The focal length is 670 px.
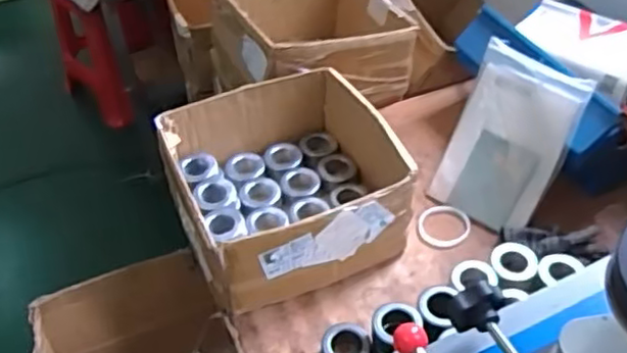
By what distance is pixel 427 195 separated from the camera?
1.169 meters

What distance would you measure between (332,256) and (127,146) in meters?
1.370

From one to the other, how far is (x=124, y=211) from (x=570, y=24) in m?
1.419

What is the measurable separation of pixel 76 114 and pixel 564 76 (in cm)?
182.0

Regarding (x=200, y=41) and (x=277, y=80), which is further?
(x=200, y=41)

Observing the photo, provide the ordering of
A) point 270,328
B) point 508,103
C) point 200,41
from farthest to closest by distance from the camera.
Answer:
1. point 200,41
2. point 508,103
3. point 270,328

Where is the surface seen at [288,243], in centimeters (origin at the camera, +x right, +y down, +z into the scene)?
(-3.4, 9.1, 91.5)

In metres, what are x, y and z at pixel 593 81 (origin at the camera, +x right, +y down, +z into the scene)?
(0.420, -0.143, 1.004)

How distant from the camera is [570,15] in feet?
3.924

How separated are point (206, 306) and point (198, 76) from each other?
2.003ft

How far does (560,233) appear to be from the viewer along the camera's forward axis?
1.053 metres

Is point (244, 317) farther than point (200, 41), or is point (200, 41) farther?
point (200, 41)

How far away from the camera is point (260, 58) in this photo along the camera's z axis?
1.173 m

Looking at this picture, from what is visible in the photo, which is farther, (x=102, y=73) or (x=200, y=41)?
(x=102, y=73)

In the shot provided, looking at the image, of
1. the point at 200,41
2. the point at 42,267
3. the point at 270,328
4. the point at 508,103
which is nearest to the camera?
the point at 270,328

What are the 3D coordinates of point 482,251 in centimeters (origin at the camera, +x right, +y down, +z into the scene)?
(27.0, 12.0, 107.1)

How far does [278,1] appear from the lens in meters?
1.430

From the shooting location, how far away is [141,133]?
2.216m

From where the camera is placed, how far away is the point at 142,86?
191.9cm

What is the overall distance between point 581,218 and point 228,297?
0.594 m

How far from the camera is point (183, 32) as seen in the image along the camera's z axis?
4.915ft

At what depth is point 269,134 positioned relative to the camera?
1.192 metres

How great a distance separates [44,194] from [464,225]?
1471 mm
